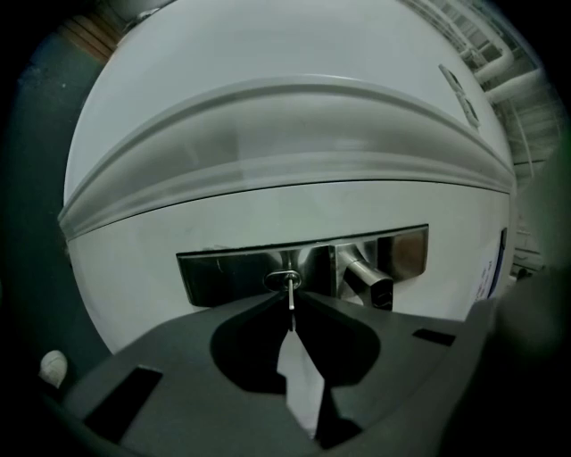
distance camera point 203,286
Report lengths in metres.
Looks like 0.133 metres.
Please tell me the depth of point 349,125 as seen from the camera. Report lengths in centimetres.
Maybe 10.7 centimetres.
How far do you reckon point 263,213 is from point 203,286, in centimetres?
My estimate is 10.9 centimetres.
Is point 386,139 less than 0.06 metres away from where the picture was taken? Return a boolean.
False
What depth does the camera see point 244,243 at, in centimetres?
Roughly 13.6 centimetres.
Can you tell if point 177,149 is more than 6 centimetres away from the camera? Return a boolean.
True
